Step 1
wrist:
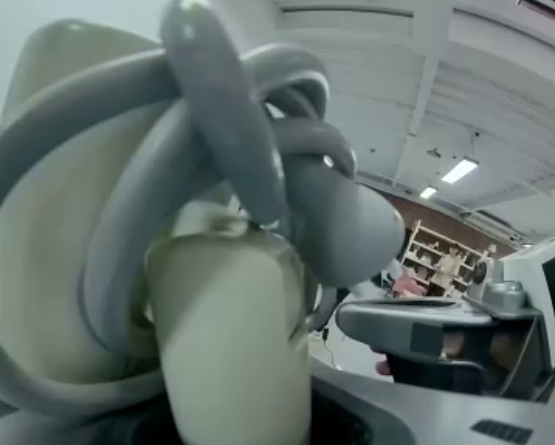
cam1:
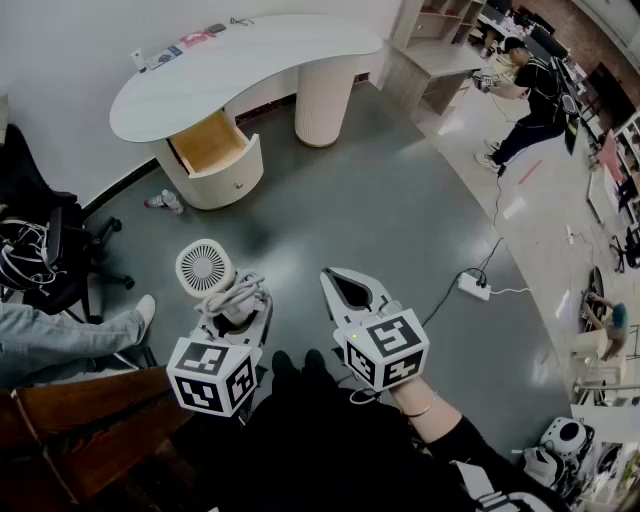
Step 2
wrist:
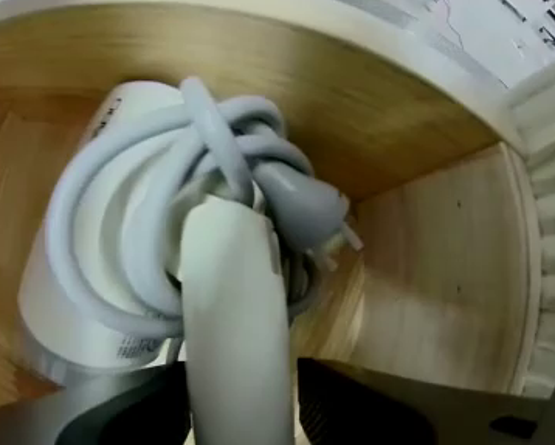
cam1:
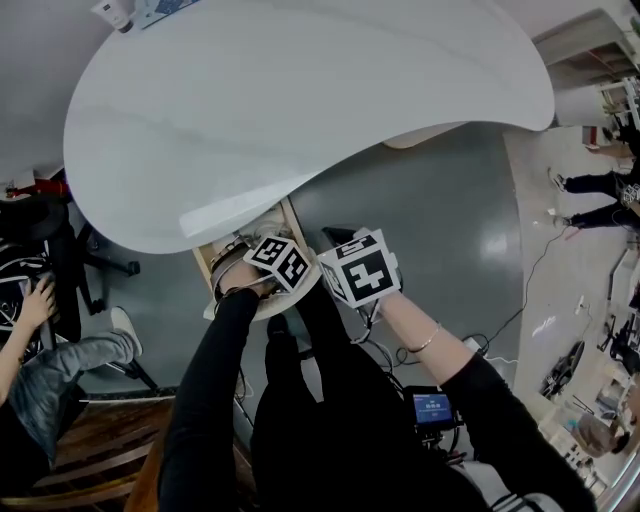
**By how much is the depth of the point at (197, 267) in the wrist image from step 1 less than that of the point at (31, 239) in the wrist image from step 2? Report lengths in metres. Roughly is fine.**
0.05 metres

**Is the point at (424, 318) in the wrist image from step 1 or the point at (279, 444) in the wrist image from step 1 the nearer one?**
the point at (279, 444) in the wrist image from step 1

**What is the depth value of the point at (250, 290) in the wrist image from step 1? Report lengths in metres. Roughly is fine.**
about 0.06 metres

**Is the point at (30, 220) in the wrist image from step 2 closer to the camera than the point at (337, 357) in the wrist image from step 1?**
yes

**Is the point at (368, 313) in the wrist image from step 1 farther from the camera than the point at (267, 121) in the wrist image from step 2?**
yes

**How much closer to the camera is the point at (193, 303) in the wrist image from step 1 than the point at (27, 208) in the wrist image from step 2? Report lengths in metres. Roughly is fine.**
0.05 metres

